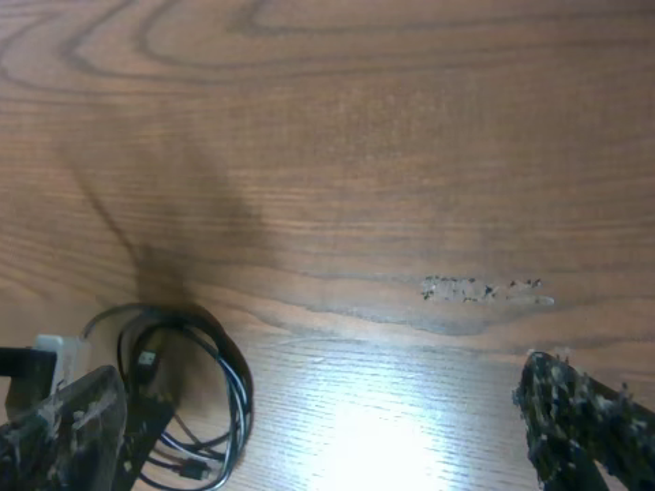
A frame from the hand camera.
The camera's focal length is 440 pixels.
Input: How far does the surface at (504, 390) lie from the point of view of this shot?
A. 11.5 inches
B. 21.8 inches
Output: A
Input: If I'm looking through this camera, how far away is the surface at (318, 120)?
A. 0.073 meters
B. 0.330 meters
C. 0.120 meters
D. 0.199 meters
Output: B
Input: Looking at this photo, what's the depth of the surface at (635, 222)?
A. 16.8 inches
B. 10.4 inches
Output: B
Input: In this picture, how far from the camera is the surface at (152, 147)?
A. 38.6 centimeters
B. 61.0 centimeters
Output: A
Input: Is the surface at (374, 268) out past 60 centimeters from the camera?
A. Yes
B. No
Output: B
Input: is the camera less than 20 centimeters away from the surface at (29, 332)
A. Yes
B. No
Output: B
